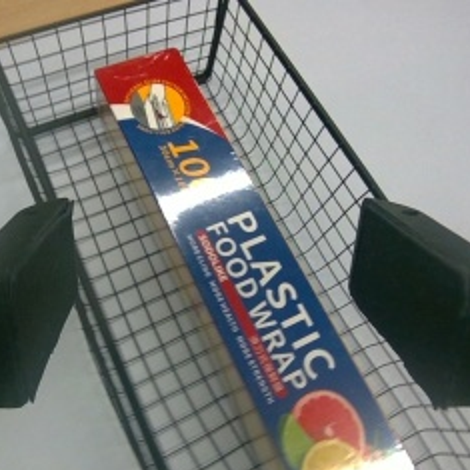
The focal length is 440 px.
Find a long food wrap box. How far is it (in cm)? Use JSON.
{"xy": [315, 401], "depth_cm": 18.8}
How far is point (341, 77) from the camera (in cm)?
33.3
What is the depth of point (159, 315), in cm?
25.1
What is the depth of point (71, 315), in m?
0.246
